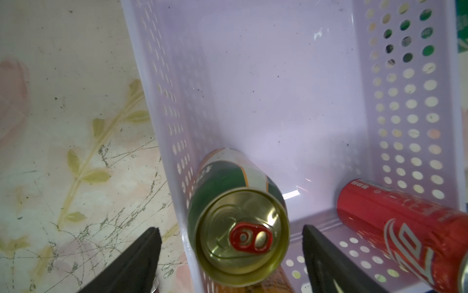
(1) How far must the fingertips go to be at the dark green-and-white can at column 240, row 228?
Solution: About 1.0 cm.
